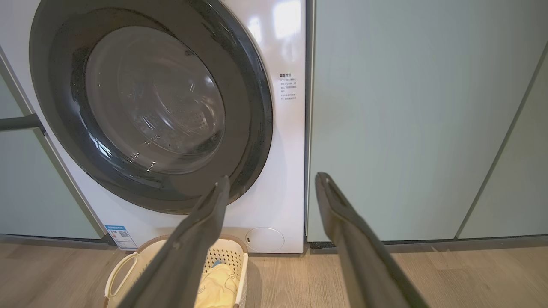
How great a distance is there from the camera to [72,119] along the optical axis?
0.414 meters

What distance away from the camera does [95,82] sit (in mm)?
408

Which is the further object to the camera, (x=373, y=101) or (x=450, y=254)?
(x=450, y=254)

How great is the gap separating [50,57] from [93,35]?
88 millimetres

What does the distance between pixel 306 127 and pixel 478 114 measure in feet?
1.238

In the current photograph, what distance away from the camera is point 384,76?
380mm

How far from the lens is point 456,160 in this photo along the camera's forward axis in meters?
0.487

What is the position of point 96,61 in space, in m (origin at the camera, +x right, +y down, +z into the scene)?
(-0.330, -0.174, 0.383)

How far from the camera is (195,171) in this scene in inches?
18.28

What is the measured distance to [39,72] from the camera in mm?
354

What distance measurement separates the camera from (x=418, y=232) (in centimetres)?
61.3

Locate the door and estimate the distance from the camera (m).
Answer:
(257, 111), 0.384 m

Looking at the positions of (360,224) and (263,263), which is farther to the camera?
(263,263)

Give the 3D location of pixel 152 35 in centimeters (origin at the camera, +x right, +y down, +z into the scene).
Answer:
(-20.0, -19.7, 34.4)

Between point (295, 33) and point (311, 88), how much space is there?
95 millimetres

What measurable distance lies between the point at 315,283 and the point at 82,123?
2.225 ft

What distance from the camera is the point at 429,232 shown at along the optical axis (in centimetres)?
61.7

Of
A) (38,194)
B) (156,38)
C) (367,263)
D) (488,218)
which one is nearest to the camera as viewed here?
(367,263)
